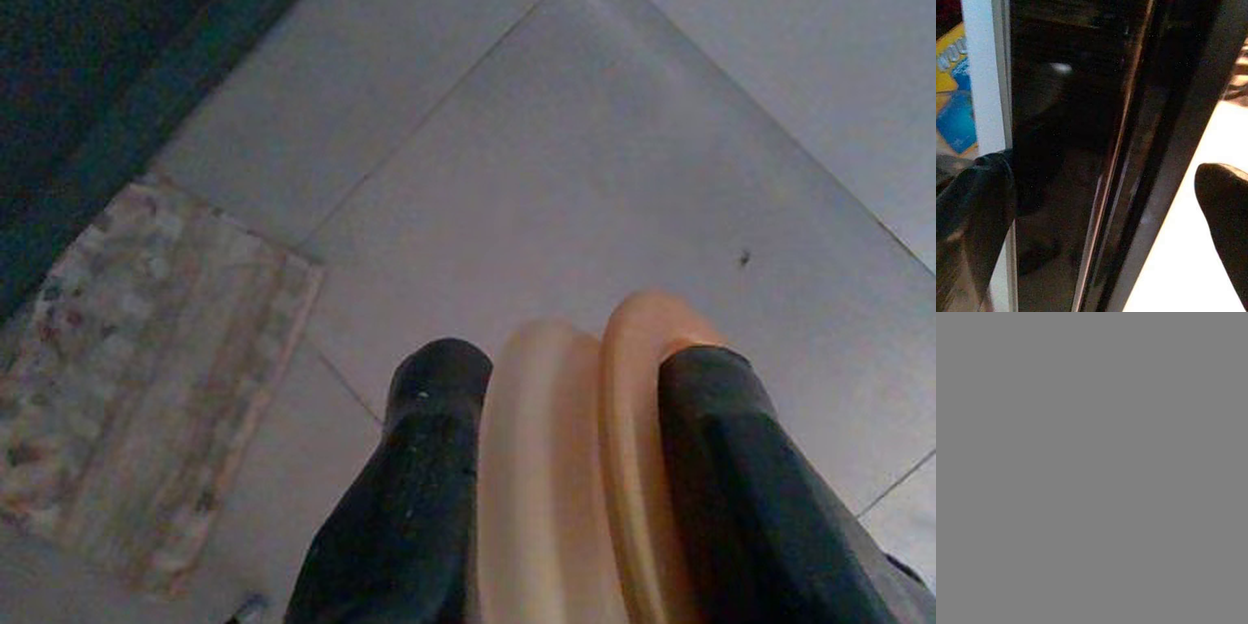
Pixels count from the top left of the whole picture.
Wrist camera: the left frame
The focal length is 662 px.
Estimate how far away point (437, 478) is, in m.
0.063
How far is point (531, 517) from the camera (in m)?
0.066
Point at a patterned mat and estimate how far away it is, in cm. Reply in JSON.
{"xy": [148, 387], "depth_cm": 72.2}
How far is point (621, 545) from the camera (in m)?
0.066
